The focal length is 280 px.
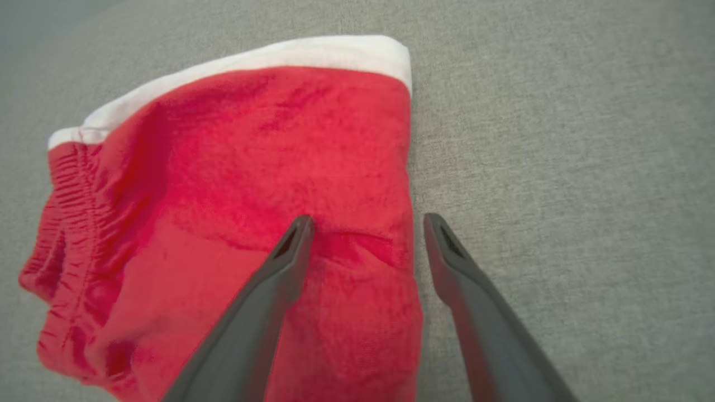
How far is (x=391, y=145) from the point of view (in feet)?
0.378

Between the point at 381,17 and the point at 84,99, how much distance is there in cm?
23.5

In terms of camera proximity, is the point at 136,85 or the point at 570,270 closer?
the point at 570,270

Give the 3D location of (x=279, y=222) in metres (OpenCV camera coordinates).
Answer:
(-0.033, 0.010, 0.118)

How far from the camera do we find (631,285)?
10.4 cm

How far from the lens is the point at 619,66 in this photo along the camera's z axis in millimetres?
131

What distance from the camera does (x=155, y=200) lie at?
0.130 metres

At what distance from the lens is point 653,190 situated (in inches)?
4.37

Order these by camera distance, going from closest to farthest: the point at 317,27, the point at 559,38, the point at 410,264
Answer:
1. the point at 410,264
2. the point at 559,38
3. the point at 317,27

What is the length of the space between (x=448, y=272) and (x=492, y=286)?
1.2 centimetres

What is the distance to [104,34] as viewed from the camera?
24.0cm

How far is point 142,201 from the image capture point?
0.127m

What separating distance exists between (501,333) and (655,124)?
0.442ft

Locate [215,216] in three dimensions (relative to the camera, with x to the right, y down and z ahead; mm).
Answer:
(-64, 8, 125)

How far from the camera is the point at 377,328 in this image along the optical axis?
99 mm

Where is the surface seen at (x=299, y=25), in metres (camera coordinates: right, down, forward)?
(-0.037, -0.116, 0.180)

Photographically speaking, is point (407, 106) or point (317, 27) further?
point (317, 27)

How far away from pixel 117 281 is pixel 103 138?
0.218 ft

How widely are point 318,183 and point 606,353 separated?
129 millimetres

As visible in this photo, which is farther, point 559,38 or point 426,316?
point 559,38

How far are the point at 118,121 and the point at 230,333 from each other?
12.5 cm

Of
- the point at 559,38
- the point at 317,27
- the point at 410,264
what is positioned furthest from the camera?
the point at 317,27

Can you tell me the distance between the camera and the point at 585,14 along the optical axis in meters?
0.143
